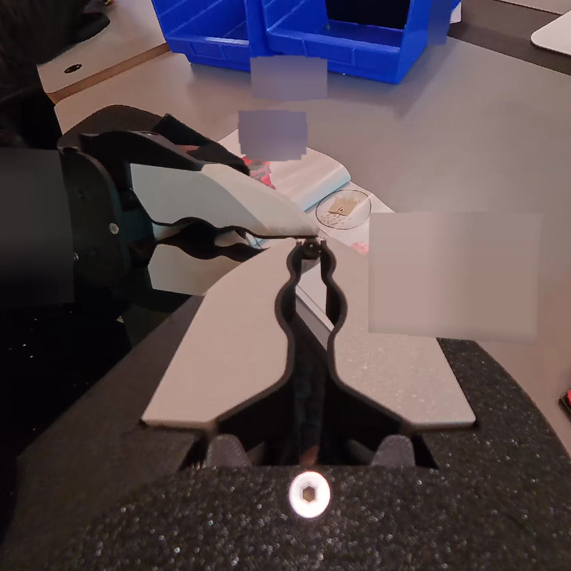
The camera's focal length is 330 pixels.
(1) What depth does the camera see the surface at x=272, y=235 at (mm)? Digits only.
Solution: 142
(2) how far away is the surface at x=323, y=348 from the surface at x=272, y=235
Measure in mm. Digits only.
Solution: 133
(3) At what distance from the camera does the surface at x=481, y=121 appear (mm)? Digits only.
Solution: 347
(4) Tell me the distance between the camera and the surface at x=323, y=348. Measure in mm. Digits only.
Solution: 252
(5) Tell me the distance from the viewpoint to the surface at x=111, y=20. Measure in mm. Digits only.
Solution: 812
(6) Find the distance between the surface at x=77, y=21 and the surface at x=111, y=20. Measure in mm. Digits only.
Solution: 98
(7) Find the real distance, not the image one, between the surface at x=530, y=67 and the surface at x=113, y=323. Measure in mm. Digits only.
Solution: 556
